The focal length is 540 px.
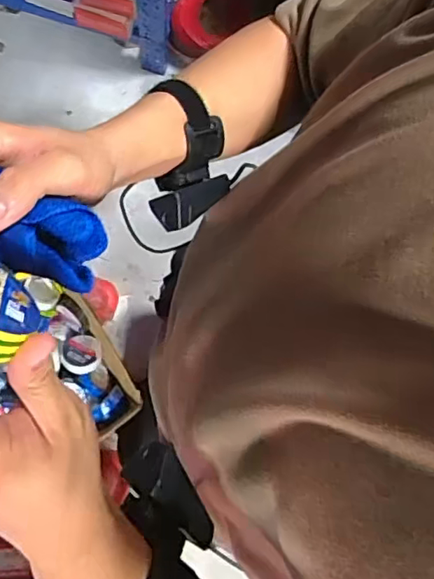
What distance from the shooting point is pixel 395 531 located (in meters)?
0.228

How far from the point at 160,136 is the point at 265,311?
0.450 feet

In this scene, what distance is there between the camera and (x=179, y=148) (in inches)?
15.12

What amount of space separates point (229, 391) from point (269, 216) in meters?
0.115

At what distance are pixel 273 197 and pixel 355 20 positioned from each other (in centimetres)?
13.3

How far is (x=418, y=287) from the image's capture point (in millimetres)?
244

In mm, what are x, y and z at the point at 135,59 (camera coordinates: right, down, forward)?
(-265, -753, 1640)

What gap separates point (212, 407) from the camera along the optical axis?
38.6cm

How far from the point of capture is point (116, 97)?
1.679 m

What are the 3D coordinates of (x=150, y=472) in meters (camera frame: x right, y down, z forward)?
(-0.043, 0.106, 0.363)

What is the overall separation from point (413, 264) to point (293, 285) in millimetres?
87

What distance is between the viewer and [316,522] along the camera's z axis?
0.269 m

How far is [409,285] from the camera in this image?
0.814ft

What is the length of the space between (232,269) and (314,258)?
0.117m

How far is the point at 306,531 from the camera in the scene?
0.908ft

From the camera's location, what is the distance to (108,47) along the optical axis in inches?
64.21

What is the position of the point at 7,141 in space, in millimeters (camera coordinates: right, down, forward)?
(-117, -83, 282)

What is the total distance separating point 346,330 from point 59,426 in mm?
146
